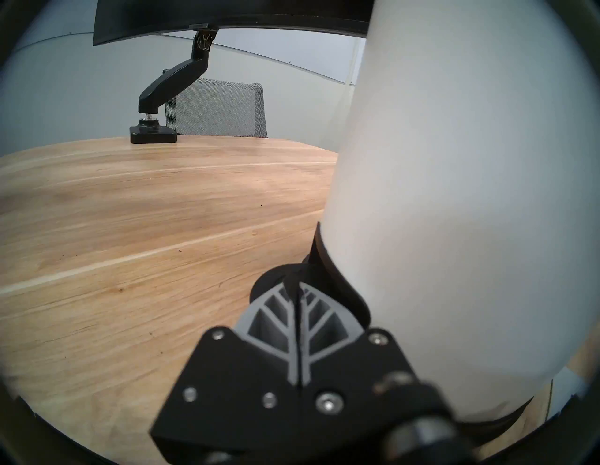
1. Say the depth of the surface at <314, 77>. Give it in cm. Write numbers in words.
two hundred four centimetres
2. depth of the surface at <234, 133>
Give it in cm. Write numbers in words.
one hundred two centimetres
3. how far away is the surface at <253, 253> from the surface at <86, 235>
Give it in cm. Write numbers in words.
fourteen centimetres
